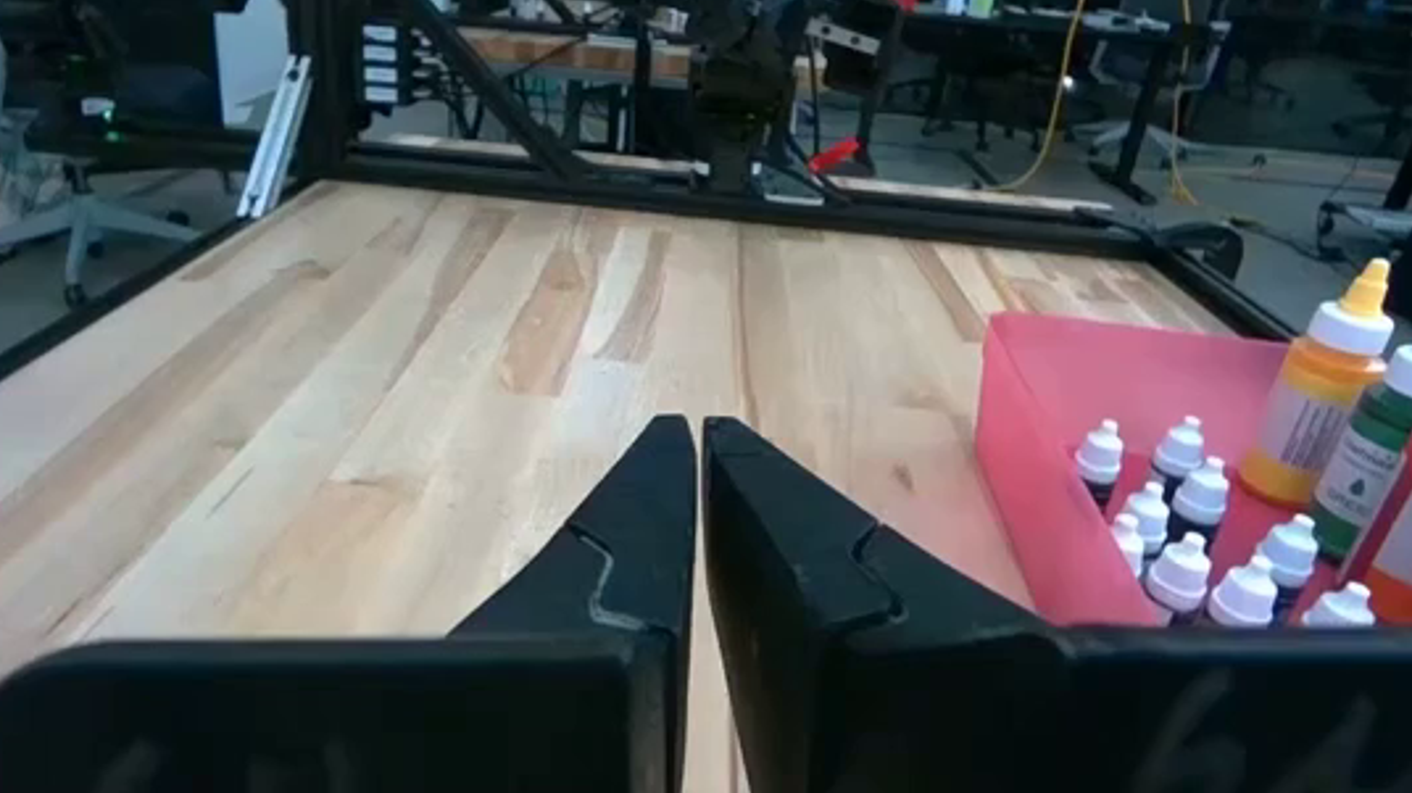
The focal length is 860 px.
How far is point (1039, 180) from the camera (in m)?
3.562
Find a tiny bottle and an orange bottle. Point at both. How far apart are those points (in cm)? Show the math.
Tiny bottle: at (1099, 451), depth ≈ 36.6 cm
Orange bottle: at (1334, 364), depth ≈ 37.4 cm
Offset in the image plane ≈ 11.5 cm
Depth offset = 37.4 - 36.6 = 0.8 cm
Distance = √(offset in the image plane² + depth offset²) = √(11.5² + 0.8²) = 11.5 cm
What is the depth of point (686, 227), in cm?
71.9
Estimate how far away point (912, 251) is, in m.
0.712
